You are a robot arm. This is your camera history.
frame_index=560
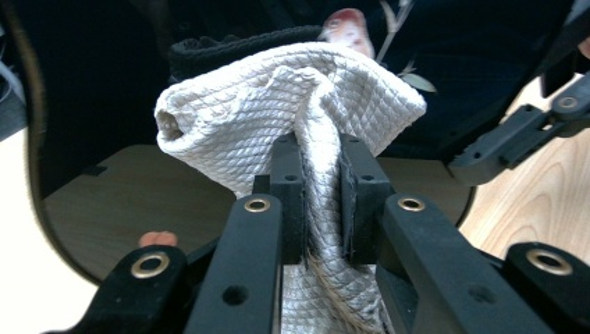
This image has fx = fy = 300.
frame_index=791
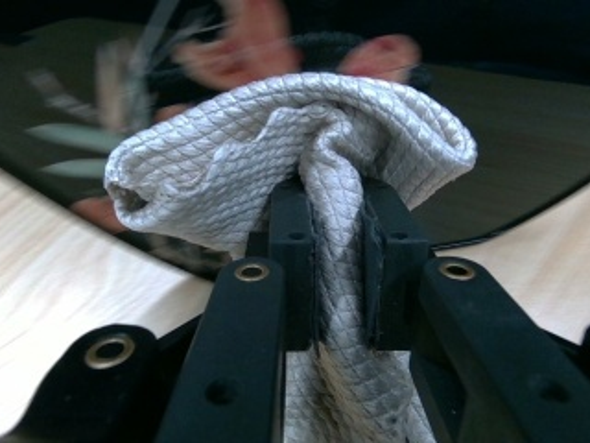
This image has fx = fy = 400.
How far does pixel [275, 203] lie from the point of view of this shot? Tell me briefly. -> Pixel [275, 203] sits 3.7 in from the camera.
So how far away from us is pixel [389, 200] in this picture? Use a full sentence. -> As far as I can tell, pixel [389, 200] is 3.7 in from the camera.
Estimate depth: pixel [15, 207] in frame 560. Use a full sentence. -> The estimated depth of pixel [15, 207] in frame 560 from the camera is 11.4 in.
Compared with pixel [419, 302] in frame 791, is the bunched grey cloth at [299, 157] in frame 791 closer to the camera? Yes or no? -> no
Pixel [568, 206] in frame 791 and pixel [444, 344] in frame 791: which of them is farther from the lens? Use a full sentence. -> Of pixel [568, 206] in frame 791 and pixel [444, 344] in frame 791, the camera is farther from pixel [568, 206] in frame 791.
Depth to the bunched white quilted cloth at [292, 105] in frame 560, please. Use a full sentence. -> Seen from the camera, the bunched white quilted cloth at [292, 105] in frame 560 lies at a depth of 4.2 in.
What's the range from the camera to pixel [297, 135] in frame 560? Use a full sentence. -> Measured from the camera, pixel [297, 135] in frame 560 is 4.2 in away.
